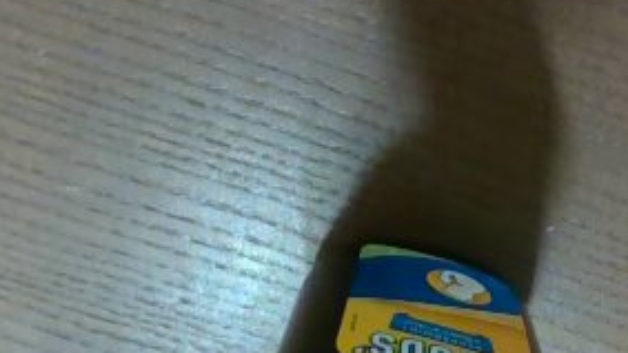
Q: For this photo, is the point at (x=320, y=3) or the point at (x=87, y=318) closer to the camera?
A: the point at (x=320, y=3)
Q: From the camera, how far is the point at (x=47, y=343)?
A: roughly 186mm
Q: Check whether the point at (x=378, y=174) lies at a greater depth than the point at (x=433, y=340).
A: yep
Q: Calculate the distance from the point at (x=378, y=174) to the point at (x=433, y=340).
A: roughly 56mm
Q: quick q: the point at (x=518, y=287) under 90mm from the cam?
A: nope
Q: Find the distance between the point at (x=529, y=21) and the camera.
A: roughly 149mm
